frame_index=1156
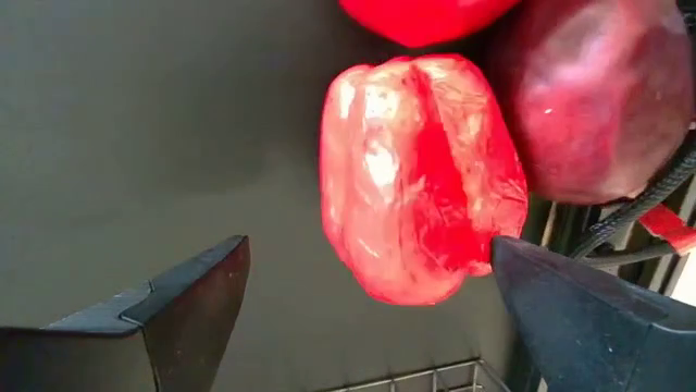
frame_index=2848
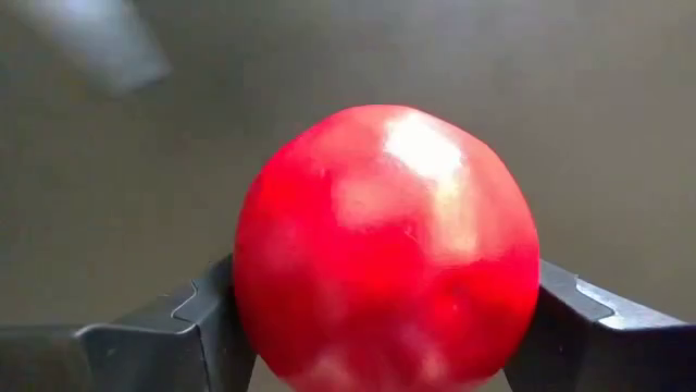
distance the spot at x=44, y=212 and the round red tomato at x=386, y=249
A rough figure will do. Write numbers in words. twenty centimetres
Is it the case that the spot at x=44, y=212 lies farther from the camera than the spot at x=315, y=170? yes
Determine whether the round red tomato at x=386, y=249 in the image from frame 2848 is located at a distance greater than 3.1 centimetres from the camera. yes
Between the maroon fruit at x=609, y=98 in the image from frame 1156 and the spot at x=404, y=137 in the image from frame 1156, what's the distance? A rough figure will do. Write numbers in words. eight centimetres
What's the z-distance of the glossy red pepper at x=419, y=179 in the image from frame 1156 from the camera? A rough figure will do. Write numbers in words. eleven centimetres
